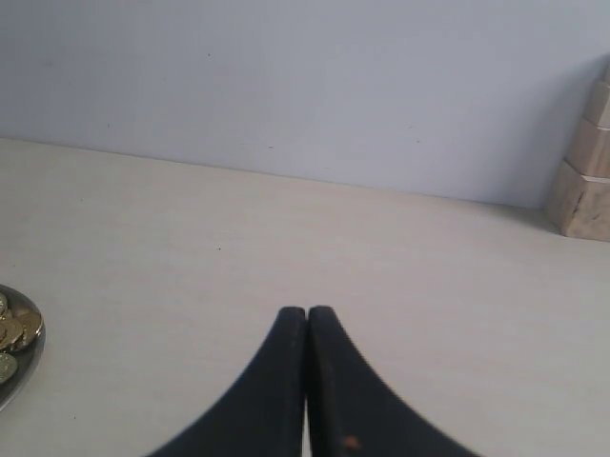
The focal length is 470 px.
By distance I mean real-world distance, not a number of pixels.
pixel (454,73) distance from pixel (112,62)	46.7 centimeters
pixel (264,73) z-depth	64.1 centimeters
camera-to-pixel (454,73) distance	60.3 centimeters
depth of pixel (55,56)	67.8 centimeters
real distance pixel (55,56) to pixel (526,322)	69.1 centimeters
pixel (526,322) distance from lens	44.9 centimeters
